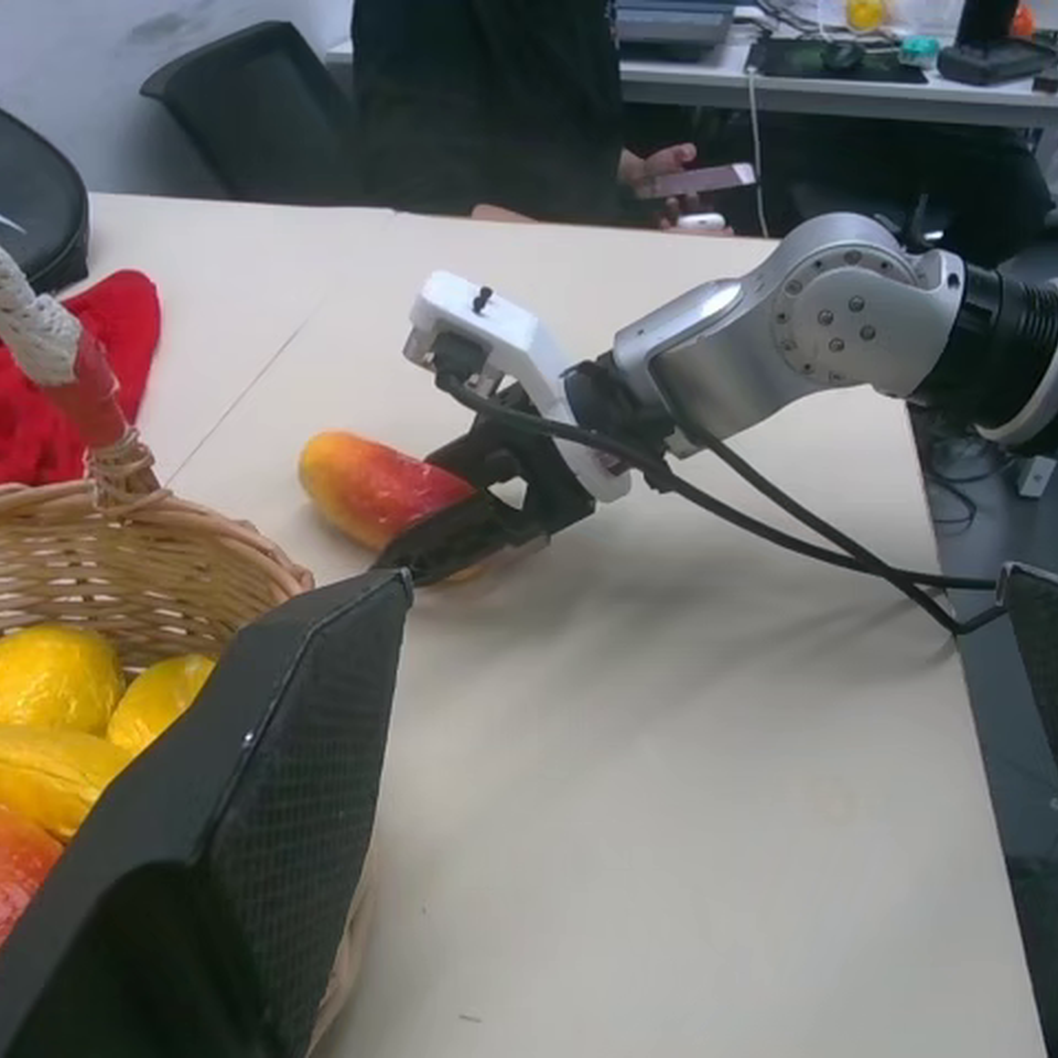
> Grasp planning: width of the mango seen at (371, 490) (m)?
0.044
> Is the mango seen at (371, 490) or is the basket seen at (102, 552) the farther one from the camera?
mango
